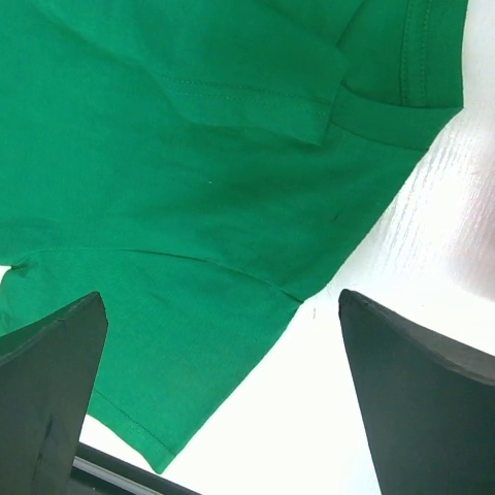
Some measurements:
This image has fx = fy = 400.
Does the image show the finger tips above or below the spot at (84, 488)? The finger tips appear above the spot at (84, 488) in the image.
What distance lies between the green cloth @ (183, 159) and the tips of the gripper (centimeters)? Around 11.1 centimetres, I'd say.
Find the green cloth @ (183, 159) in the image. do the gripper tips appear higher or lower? The gripper tips are lower in the image.
